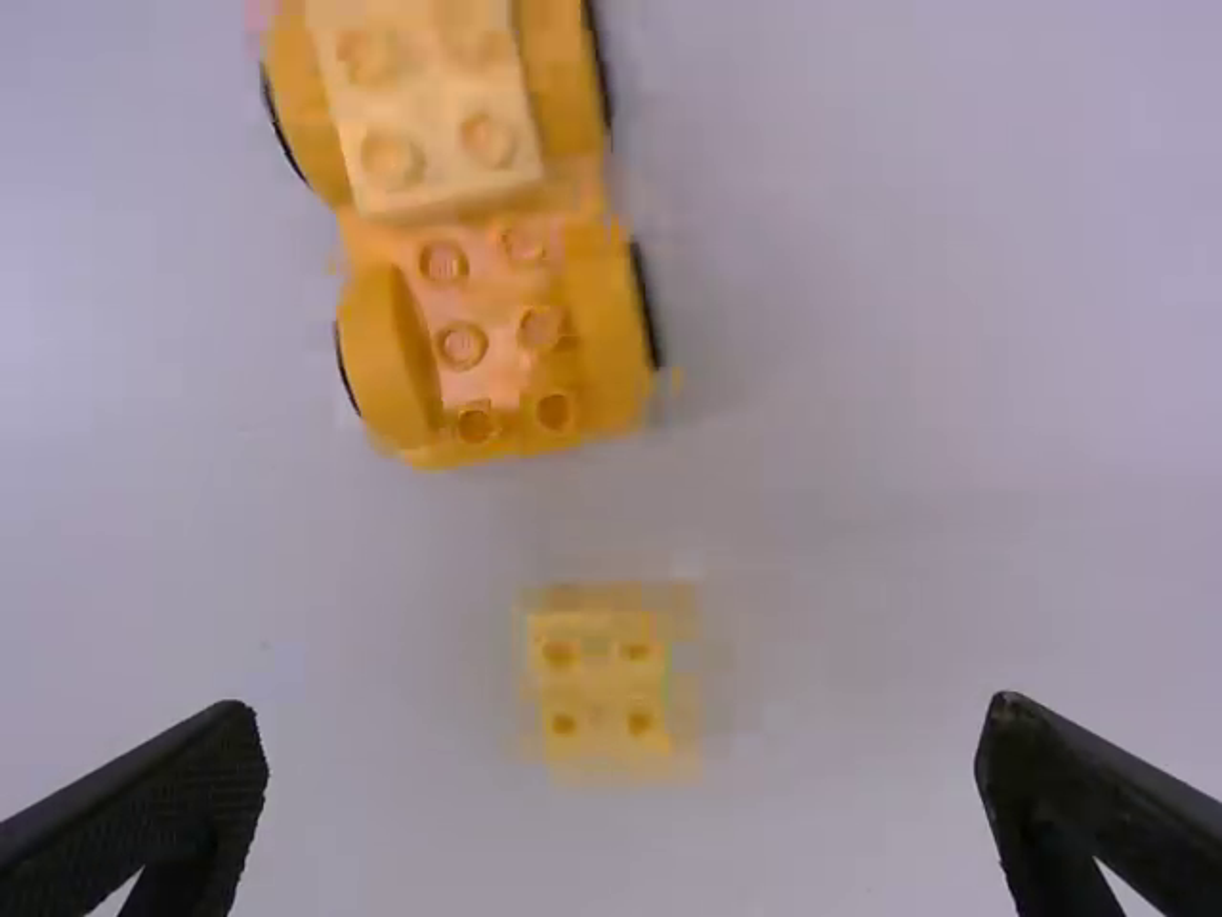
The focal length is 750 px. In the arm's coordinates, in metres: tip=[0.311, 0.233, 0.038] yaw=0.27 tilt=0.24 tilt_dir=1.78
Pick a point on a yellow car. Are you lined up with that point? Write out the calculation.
Yellow car: at (443, 123)
Where the gripper would land: (614, 551)
Error right in the image ≈ -0.024 m
Error up in the image ≈ 0.081 m
Image right, in the arm's axes = (cos(yaw), sin(yaw)) = (cos(0.27), sin(0.27)) = (0.964, 0.267)
Image up, in the arm's axes = (-sin(yaw), cos(yaw)) = (-0.267, 0.964)
Move = error right · image right + error up · image up = -0.024 · (0.964, 0.267) + 0.081 · (-0.267, 0.964) = (-0.045, 0.072) m
Goal = tip + move = (0.311, 0.233) + (-0.045, 0.072) = (0.266, 0.305) m
Distance to move = √((-0.045)² + 0.072²) = 0.085 m
Lined up (within 0.02 m)? 0.085 ≥ 0.02, so no
